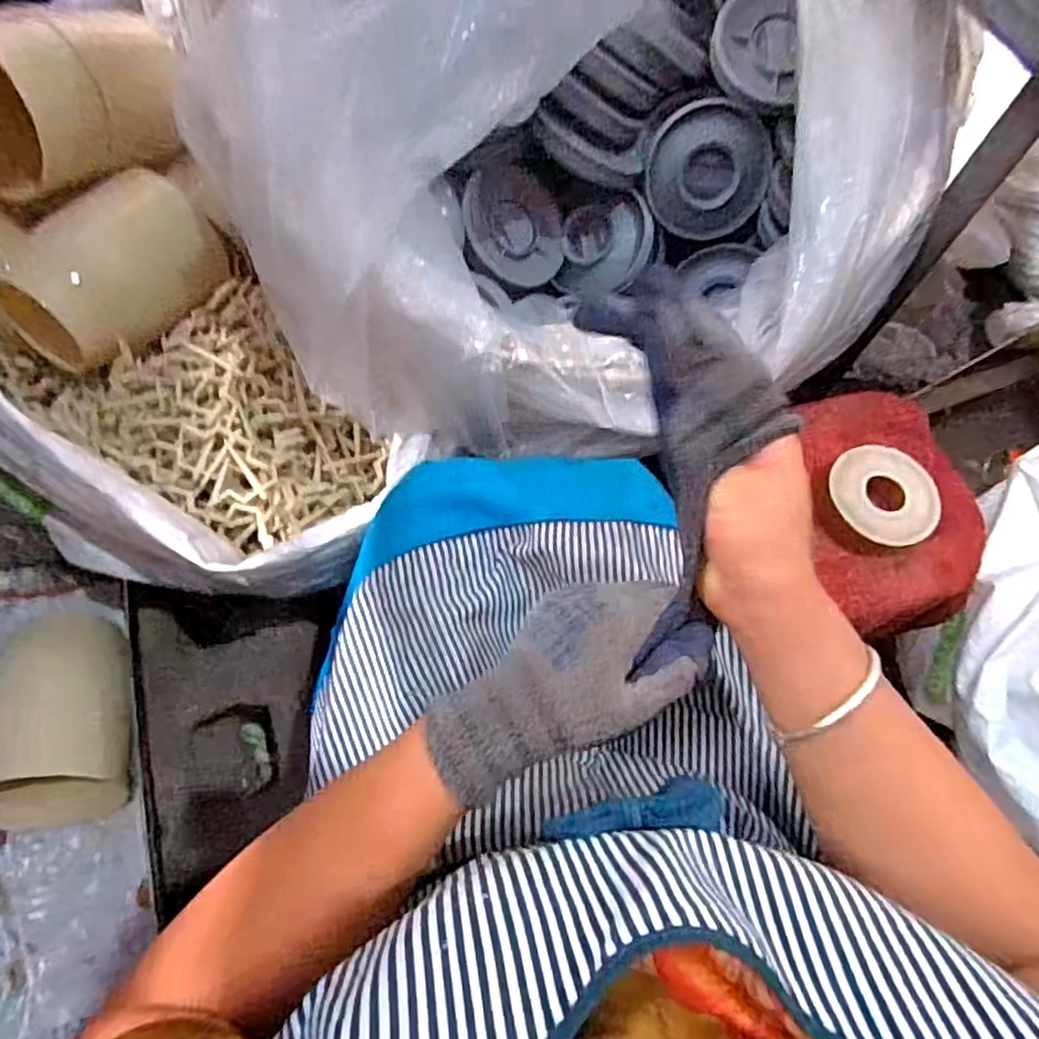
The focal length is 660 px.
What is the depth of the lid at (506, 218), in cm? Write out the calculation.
Opposite edges: (513, 164), (513, 288)
Real size ~ 14.5 cm
Size in the image = 288 - 164 = 124 px
Distance from the camera = focal length * real size / size in the image = 660 * 14.5 / 124 = 77.2 cm
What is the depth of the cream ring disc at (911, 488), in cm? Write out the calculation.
Opposite edges: (827, 494), (939, 494)
Real size ~ 10.2 cm
Size in the image = 939 - 827 = 112 px
Distance from the camera = focal length * real size / size in the image = 660 * 10.2 / 112 = 60.1 cm
